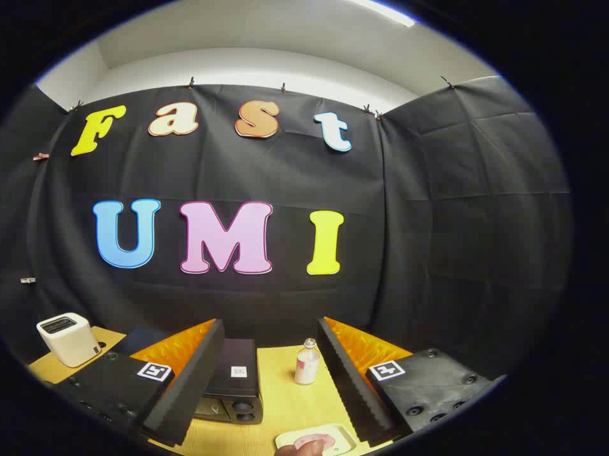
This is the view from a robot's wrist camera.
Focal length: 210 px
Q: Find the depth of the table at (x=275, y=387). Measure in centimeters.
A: Maybe 40.6 centimeters.
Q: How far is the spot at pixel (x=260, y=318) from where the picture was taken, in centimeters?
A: Roughly 76.7 centimeters.
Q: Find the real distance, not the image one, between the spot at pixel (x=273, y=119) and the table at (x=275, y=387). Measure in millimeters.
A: approx 1185 millimeters
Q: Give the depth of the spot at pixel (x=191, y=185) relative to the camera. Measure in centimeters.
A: 70.3 centimeters from the camera.
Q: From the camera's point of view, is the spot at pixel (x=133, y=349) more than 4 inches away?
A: yes
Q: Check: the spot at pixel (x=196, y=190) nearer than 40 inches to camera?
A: yes
